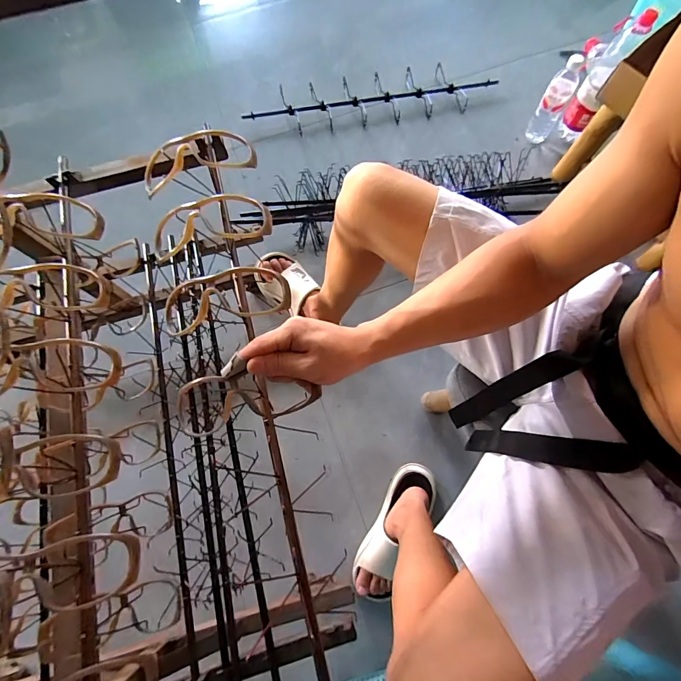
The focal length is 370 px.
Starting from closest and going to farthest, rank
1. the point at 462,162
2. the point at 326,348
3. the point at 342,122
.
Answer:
the point at 326,348 → the point at 462,162 → the point at 342,122

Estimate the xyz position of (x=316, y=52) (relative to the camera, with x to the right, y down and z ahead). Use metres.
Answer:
(-0.068, -0.806, 1.043)

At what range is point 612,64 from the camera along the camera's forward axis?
84.8cm

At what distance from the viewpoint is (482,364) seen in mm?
491

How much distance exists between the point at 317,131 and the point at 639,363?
2.975 feet

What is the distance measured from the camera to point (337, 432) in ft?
2.551

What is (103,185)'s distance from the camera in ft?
1.728

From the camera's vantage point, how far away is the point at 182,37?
114.4cm

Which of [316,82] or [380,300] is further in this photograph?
[316,82]

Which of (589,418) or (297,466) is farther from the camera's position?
(297,466)

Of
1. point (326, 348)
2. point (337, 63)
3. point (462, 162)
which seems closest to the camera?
point (326, 348)

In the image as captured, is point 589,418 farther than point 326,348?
Yes

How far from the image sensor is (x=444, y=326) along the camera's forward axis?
371 mm

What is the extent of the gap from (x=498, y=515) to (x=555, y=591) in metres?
0.083

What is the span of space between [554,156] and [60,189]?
3.547 ft

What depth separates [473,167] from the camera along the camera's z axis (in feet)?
2.830

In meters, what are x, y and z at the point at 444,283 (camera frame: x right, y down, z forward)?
(0.105, -0.058, 0.378)

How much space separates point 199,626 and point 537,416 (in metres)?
0.605

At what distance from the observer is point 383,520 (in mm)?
676

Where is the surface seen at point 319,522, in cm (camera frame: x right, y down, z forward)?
(-3.9, 33.5, 68.9)

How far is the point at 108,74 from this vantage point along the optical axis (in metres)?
1.241

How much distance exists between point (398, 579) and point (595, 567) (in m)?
0.216

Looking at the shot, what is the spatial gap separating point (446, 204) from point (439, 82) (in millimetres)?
813
